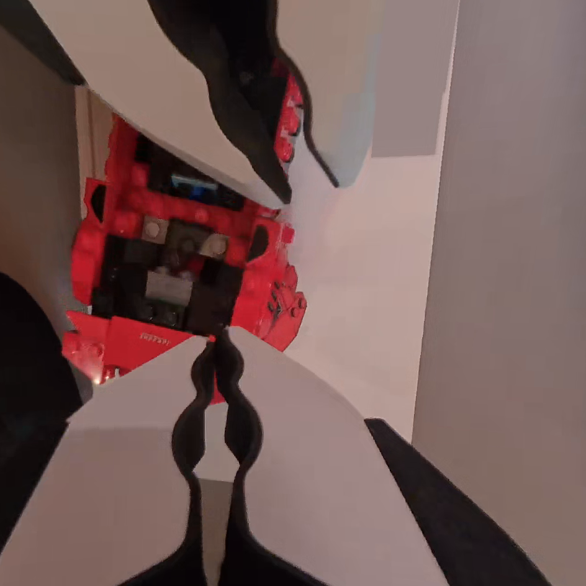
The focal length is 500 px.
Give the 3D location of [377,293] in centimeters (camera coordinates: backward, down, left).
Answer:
(-18.3, 0.2, -2.8)

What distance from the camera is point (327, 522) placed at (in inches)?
2.83

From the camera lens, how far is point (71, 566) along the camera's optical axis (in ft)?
0.196

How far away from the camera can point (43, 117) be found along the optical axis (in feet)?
0.628

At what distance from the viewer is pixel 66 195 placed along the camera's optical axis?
193 millimetres

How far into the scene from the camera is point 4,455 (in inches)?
7.35

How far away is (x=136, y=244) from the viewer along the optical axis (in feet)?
0.550

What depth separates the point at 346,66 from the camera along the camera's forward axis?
10.7cm

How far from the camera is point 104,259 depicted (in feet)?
0.543

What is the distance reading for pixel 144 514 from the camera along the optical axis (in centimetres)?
6.9

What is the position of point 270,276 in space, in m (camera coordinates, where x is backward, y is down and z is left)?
(-0.159, -0.004, 0.008)

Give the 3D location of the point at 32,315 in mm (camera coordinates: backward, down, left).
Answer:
(-194, 9, 108)
